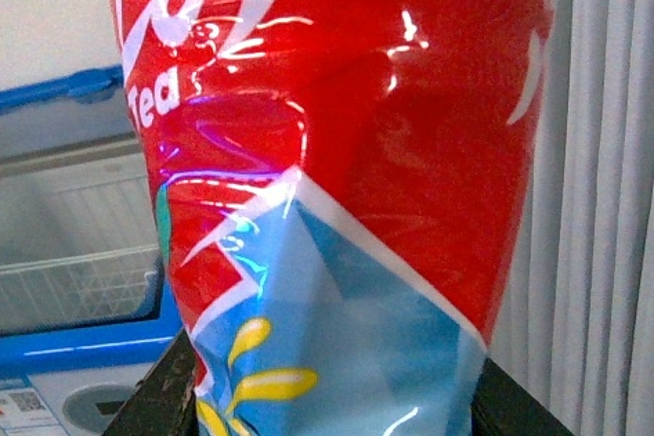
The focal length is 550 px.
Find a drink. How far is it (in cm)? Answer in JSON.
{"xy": [338, 136], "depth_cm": 6.0}
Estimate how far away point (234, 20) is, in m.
0.063
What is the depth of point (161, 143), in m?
0.069
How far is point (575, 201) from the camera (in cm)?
45.6
